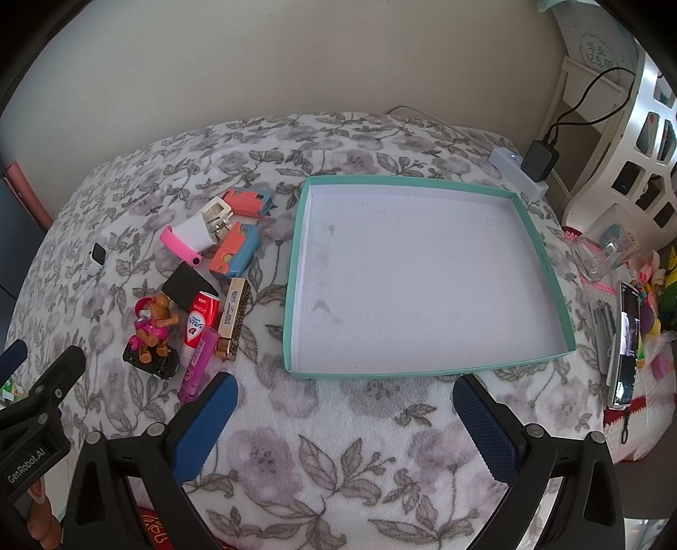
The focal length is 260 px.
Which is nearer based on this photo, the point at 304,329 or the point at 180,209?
the point at 304,329

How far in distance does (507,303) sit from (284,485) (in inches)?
11.12

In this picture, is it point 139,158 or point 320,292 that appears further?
point 139,158

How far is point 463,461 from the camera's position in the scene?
0.177 meters

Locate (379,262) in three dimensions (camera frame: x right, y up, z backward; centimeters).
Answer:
(3.8, 3.6, -26.7)

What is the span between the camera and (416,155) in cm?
36.3

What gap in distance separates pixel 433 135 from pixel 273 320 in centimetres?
43.7

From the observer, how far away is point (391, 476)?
17.6cm

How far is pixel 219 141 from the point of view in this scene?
41.9 centimetres

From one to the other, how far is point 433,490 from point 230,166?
0.499m

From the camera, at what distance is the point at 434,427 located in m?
0.194

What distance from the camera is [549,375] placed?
20.6cm

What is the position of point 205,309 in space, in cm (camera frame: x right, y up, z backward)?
(-12.6, -1.0, -21.4)

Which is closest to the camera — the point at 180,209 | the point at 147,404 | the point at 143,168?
the point at 147,404

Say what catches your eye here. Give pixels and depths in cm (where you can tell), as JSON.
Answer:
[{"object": "toy car", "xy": [159, 365], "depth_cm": 19.7}, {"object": "watch", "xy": [96, 257]}, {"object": "blanket", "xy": [339, 444], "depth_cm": 19.1}, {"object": "teal tray", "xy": [296, 271], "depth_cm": 24.0}]

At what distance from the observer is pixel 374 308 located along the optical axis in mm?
244

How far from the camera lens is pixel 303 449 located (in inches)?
7.42

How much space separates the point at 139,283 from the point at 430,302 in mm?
357
